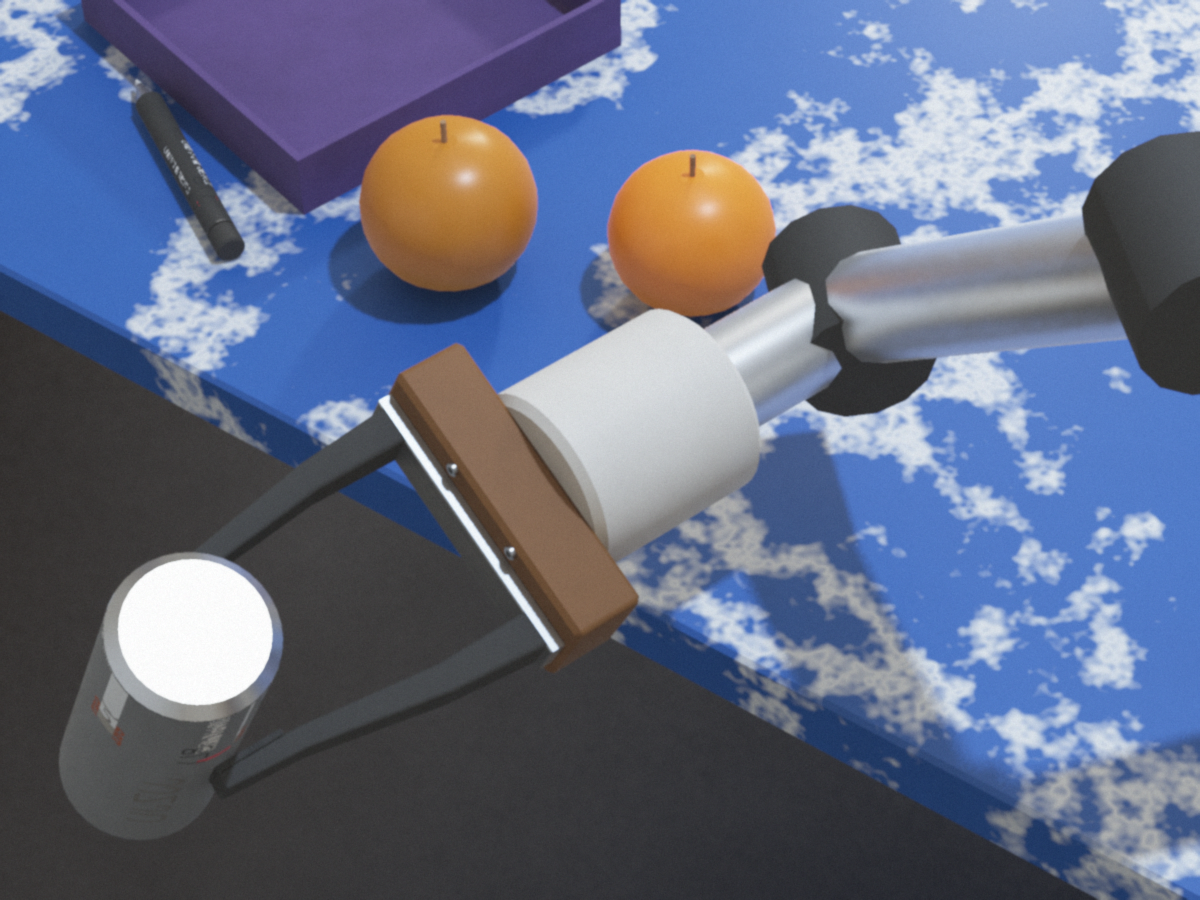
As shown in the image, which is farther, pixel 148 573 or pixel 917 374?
pixel 917 374

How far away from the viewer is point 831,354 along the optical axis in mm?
982

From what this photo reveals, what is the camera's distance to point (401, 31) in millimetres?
1262

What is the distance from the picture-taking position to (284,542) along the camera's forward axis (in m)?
2.031

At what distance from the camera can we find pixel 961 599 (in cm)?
103.5

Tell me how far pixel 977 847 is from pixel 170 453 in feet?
2.215

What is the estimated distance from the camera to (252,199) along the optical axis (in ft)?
3.908

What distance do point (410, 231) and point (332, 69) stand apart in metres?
0.167

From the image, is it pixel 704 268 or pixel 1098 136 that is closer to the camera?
pixel 704 268

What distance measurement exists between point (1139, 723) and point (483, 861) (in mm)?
902

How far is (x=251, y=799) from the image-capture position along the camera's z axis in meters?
1.875

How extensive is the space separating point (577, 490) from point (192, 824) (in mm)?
1006

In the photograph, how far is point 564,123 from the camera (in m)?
1.222

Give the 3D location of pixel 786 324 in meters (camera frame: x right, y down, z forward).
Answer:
(0.065, -0.044, 0.975)

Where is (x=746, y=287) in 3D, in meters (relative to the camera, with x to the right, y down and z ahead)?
(0.058, -0.065, 1.114)

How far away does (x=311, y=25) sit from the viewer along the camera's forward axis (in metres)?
1.266

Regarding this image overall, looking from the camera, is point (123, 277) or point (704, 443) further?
point (123, 277)
